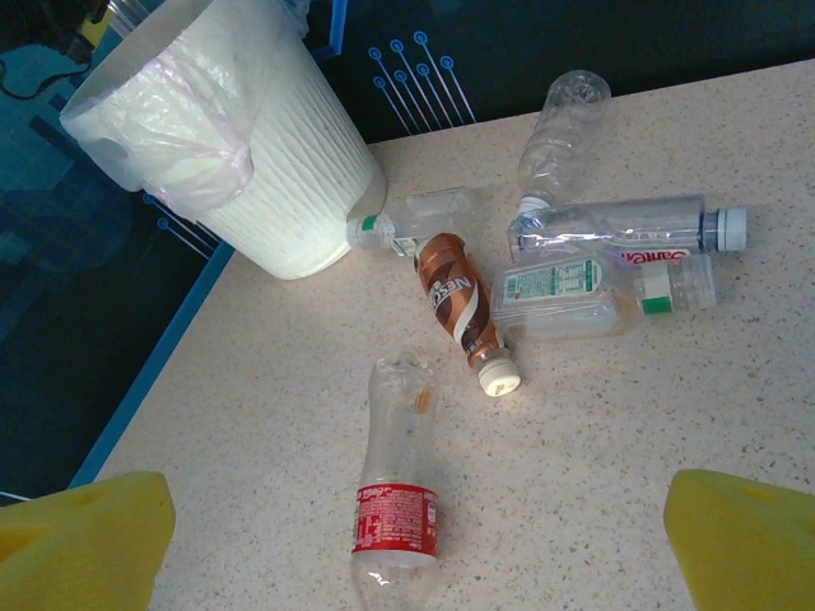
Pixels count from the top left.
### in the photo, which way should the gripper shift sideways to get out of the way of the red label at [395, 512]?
Right

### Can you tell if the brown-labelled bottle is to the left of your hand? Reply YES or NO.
NO

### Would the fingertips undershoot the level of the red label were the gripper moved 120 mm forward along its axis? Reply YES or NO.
YES

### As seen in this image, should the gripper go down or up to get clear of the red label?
Up

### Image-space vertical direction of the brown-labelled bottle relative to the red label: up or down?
Up

